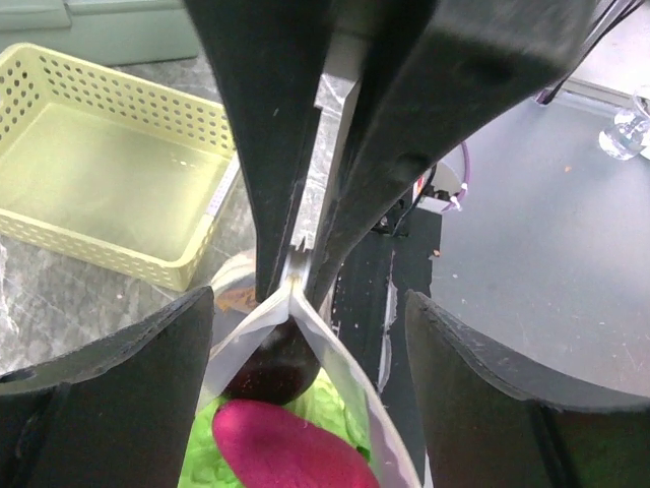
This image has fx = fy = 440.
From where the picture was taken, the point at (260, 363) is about 173 mm away.
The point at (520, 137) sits 700 mm from the camera.
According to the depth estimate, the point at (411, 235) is 564 mm from the camera.
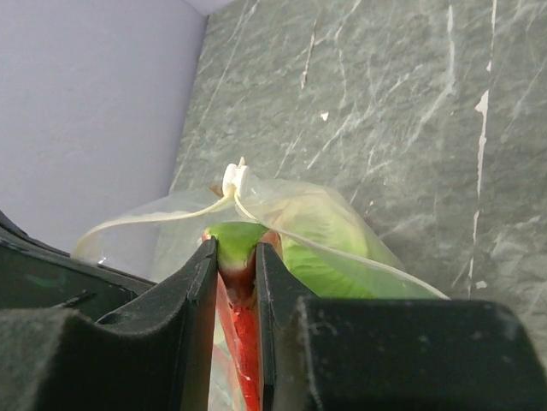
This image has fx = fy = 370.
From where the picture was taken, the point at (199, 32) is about 748 mm away.
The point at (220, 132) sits 611 mm from the camera.
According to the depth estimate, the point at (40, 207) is 533 mm from the camera.
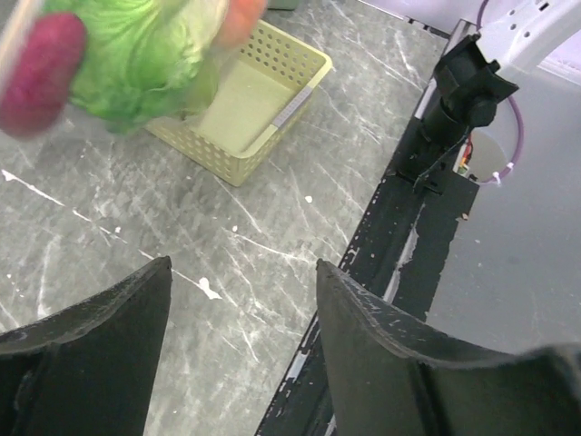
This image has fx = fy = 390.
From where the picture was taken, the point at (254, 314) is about 445 mm away.
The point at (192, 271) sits 455 mm from the camera.
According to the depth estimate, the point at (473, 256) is 522 mm from the camera.
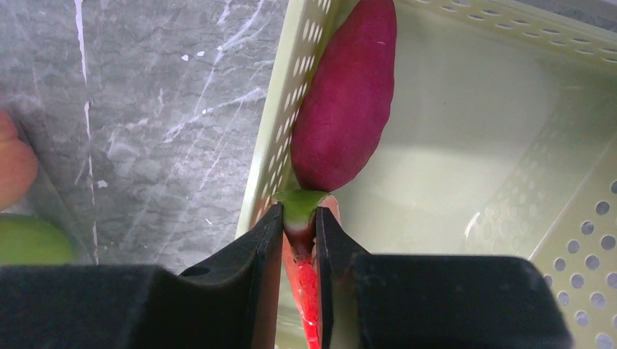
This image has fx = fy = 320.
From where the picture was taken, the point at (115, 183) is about 241 mm away.
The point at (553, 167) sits 206 mm from the camera.
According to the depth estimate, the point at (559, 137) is 199 mm from the camera.
